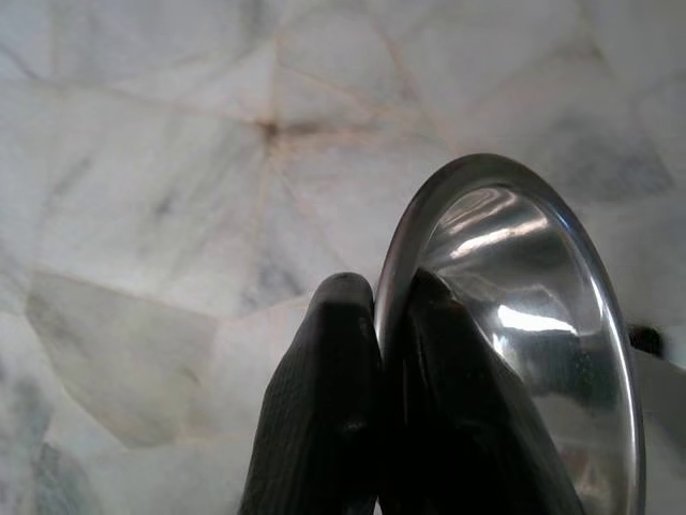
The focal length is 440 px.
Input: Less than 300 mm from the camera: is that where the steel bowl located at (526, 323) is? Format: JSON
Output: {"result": true}
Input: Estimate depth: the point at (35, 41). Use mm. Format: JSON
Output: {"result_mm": 813}
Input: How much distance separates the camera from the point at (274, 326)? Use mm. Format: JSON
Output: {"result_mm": 703}
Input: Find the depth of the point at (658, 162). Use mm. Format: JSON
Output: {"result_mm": 664}
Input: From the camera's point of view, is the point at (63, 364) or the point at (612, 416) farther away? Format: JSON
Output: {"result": "point at (63, 364)"}
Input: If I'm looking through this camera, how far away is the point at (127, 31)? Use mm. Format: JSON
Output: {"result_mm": 794}
